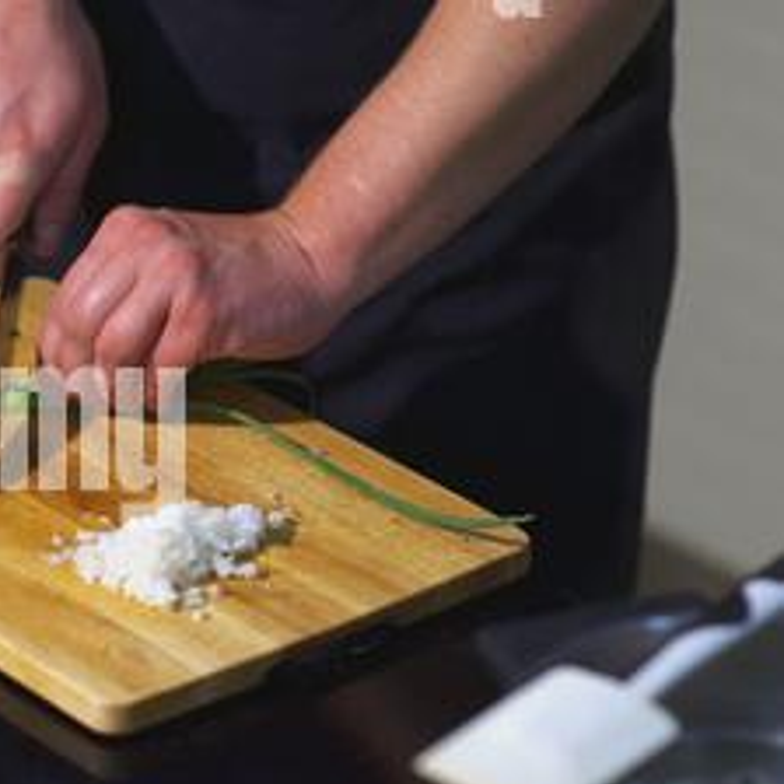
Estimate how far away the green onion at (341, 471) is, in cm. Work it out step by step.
Edge pixels: (194, 407), (522, 527)
True span ~ 15.0 cm
Apparent span = sqrt((522 - 194)**2 + (527 - 407)**2) = 349 px
Focal length ~ 3600 px
Depth = focal length * true span / apparent span = 3600 * 15.0 / 349 = 154.7 cm
